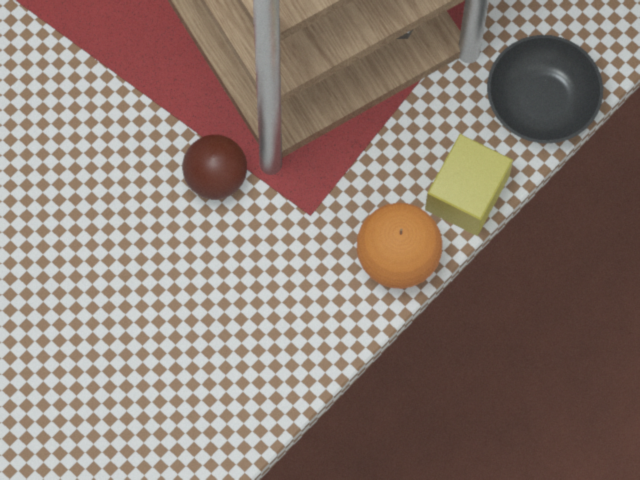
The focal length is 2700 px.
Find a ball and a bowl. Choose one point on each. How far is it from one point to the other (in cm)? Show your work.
Ball: pixel (214, 167), depth: about 231.2 cm
Bowl: pixel (545, 89), depth: about 239.4 cm
Difference in the image plane: about 29.9 cm
Depth difference = 239.4 - 231.2 = 8.2 cm
Straight-line distance = sqrt(difference in the image plane^2 + depth difference^2) = sqrt(29.9^2 + 8.2^2) = 31.0 cm
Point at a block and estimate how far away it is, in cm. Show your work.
Pixel: (468, 184)
Edges: (450, 221), (487, 147)
Size in the image = sqrt((487 - 450)^2 + (221 - 147)^2) = 83 px
Physical size: about 7.3 cm
Depth = focal length * physical size / size in the image = 2700 * 7.3 / 83 = 237.5 cm
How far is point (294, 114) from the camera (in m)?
2.37
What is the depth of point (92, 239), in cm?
235.2
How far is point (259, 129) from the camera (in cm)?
227.3
